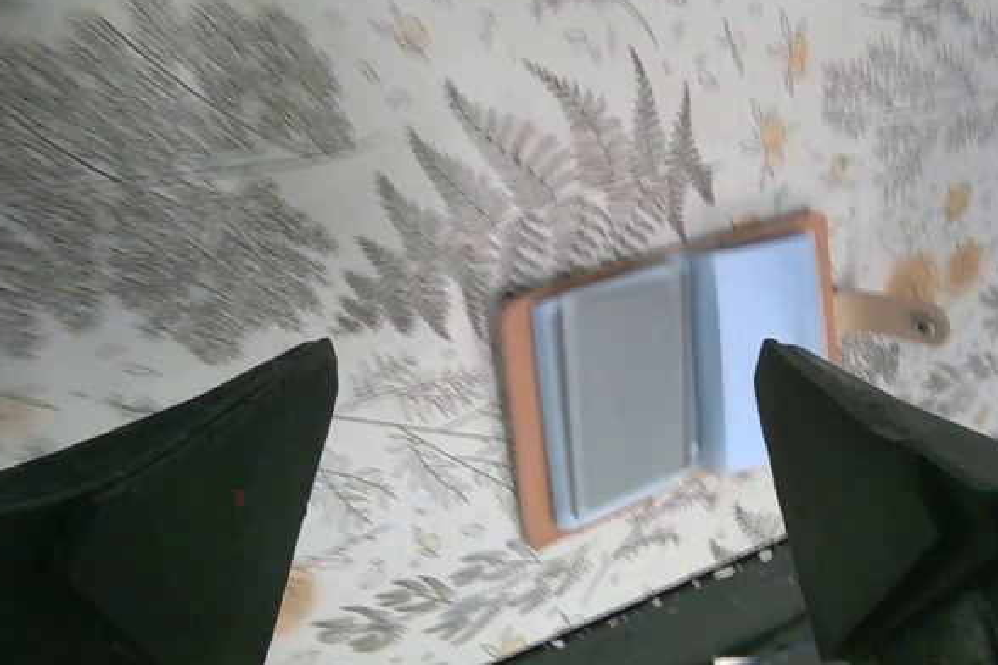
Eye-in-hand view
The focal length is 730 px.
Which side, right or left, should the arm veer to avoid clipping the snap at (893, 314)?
Left.
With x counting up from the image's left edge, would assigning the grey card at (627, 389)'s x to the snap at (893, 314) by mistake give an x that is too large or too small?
Too small.
